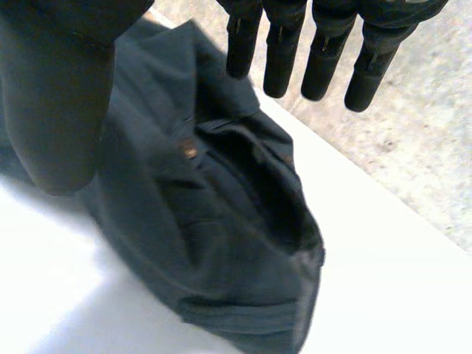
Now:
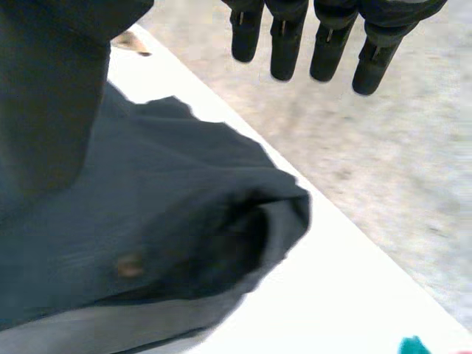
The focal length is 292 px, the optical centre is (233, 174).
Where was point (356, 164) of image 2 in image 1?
[402, 133]
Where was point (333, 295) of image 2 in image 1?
[406, 280]
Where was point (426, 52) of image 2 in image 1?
out of view
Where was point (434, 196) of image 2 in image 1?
out of view
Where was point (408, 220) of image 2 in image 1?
[466, 192]
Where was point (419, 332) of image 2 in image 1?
out of view
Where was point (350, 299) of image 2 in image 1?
[423, 283]
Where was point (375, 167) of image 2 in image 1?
[424, 136]
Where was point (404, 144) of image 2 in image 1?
[460, 107]
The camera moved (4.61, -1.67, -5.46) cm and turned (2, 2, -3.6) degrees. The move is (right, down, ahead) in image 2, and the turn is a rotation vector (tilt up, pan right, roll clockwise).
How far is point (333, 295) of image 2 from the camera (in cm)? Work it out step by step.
In image 1: (406, 280)
Lens distortion: small
Corrected for the turn = (406, 280) rotated by (-2, -2, 3.6) degrees = (388, 300)
Parallax in x = 388 - 333 = 55 px
Pixels from centre = 388 - 233 = 155 px
Depth = (focal length * move right - pixels from centre * move ahead) / parallax = (292 * 4.61 - 155 * (-5.46)) / 55 = (1346.12 - (-846.3)) / 55 = 2192.42 / 55 = 39.9 cm
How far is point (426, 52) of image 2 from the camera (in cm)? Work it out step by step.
In image 1: out of view, so can't triangulate
Depth ~ 53.9 cm
